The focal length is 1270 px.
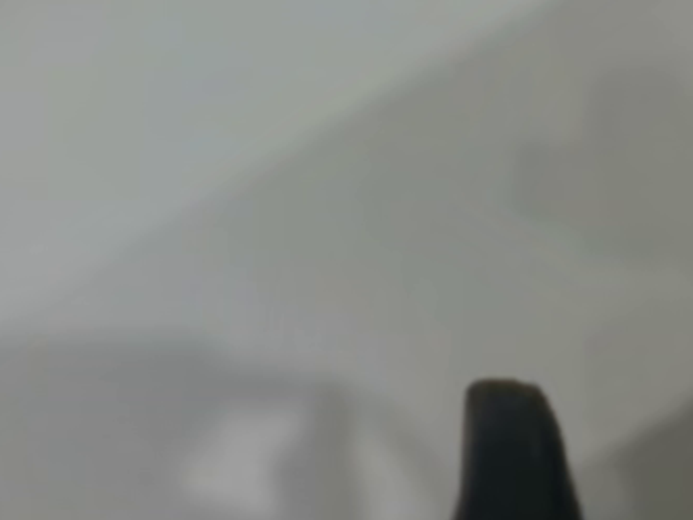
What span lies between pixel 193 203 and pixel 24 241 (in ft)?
0.163

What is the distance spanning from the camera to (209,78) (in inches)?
15.09

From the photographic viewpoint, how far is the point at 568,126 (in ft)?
1.299

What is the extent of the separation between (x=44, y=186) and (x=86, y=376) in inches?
2.23

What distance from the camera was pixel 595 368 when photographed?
0.386 m

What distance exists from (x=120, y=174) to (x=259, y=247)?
0.047 m

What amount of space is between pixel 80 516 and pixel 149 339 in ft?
0.171

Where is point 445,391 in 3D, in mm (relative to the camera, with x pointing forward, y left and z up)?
(380, -29, -39)

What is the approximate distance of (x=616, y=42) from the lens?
0.402 metres

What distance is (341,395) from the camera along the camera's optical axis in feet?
1.237

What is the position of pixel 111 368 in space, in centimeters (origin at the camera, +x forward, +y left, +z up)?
(36.7, 6.7, -3.1)

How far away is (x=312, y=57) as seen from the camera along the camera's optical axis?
388 millimetres

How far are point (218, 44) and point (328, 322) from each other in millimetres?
91

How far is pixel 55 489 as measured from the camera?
1.184ft

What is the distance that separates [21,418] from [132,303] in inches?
1.73

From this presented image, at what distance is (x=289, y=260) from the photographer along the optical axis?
379 millimetres

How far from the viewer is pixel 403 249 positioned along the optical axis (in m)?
0.384

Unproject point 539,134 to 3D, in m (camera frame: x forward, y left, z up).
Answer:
(0.394, -0.060, 0.039)
